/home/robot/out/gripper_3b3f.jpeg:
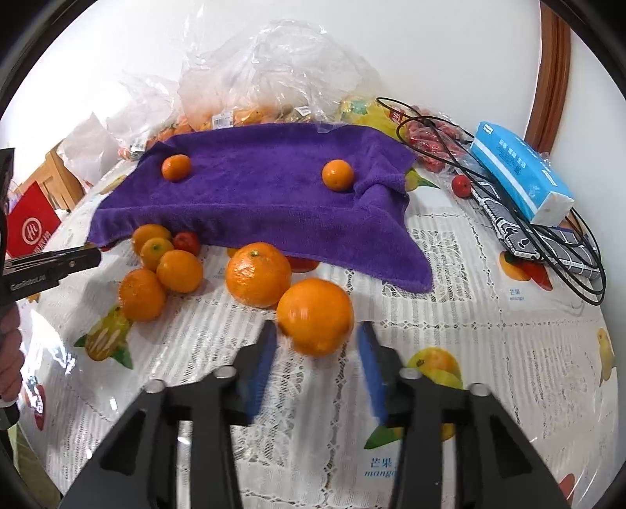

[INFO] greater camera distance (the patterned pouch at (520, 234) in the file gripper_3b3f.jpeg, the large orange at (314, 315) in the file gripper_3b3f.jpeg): The patterned pouch.
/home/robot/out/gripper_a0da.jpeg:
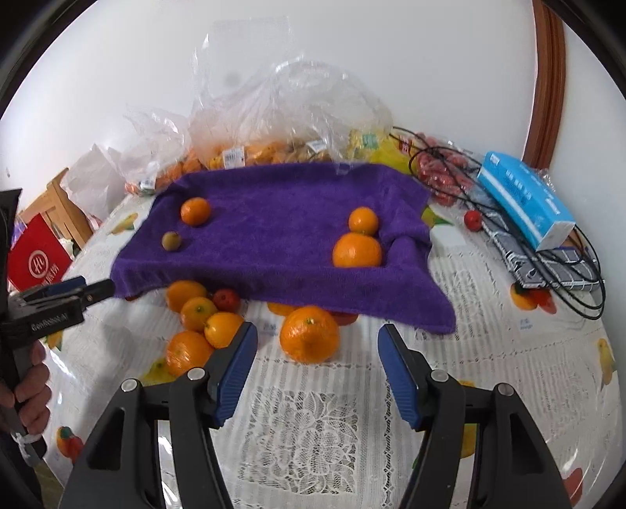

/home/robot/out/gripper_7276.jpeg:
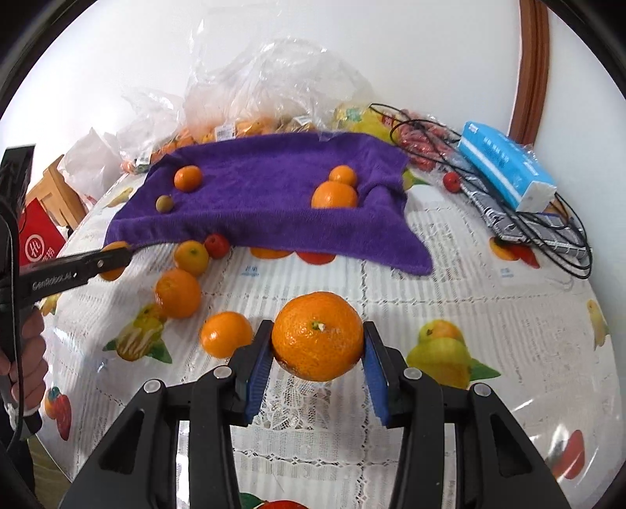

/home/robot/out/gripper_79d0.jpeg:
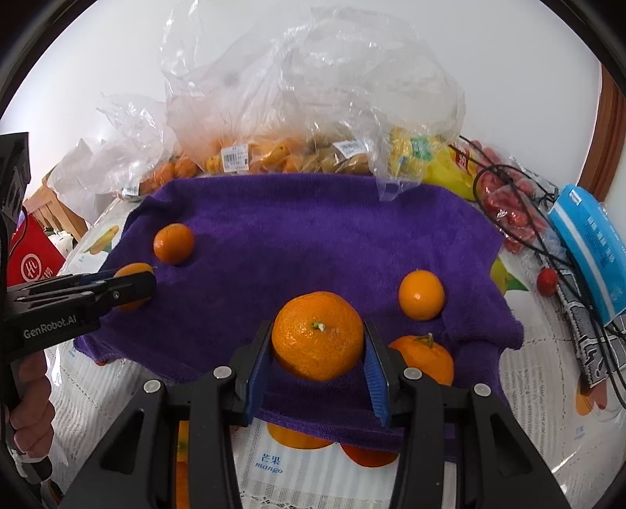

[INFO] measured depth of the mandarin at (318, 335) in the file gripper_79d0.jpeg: 9 cm.
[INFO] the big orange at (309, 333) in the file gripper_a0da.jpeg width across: 4 cm.
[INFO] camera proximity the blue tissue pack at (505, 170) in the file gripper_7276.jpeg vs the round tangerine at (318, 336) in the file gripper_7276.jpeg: The round tangerine.
